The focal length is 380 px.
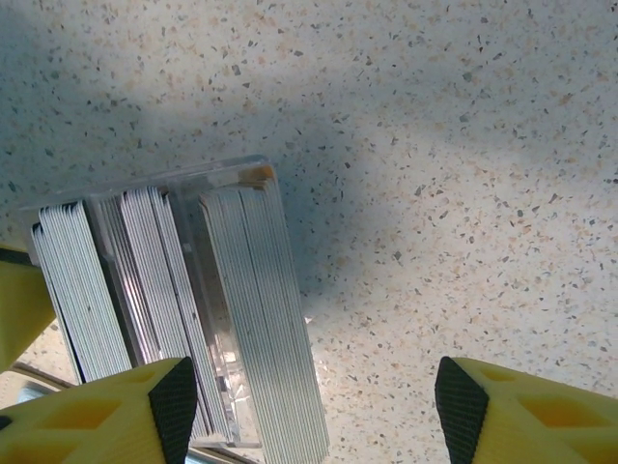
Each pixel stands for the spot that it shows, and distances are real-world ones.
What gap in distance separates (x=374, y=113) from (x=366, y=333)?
10.5 centimetres

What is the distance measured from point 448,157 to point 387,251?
0.168 ft

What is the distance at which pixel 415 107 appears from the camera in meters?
0.166

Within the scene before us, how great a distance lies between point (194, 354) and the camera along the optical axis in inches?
4.82

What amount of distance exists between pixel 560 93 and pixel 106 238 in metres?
0.190

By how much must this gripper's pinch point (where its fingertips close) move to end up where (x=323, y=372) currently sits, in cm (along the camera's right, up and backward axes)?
(0.6, -3.6, -10.2)

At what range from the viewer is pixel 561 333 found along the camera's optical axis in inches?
7.27

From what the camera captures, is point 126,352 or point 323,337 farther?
point 323,337

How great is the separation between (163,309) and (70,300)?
0.122ft

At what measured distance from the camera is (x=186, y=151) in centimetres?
17.5

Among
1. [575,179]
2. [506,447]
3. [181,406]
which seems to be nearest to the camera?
[506,447]

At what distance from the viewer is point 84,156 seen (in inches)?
6.99

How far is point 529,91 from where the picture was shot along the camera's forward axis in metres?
0.162

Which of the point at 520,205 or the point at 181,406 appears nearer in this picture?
the point at 181,406

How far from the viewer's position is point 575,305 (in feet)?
0.595

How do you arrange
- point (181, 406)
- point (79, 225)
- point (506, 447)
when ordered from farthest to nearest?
point (79, 225) > point (181, 406) > point (506, 447)

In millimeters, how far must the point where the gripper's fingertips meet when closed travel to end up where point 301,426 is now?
28

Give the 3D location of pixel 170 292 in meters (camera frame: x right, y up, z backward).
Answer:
(-0.044, -0.018, -0.119)

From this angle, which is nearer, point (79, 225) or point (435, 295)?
point (79, 225)

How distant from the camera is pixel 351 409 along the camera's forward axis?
199mm

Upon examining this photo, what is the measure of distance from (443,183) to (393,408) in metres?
0.119

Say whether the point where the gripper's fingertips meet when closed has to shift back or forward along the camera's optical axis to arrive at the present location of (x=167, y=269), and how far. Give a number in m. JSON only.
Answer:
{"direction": "forward", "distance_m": 0.024}

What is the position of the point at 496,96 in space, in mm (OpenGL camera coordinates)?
(81, 61, -163)

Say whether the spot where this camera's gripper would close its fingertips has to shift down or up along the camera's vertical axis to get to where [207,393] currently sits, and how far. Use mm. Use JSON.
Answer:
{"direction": "down", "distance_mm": 18}

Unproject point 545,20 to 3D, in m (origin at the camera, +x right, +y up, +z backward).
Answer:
(0.098, 0.090, -0.156)

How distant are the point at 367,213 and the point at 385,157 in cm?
2.7

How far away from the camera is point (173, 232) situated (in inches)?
4.50
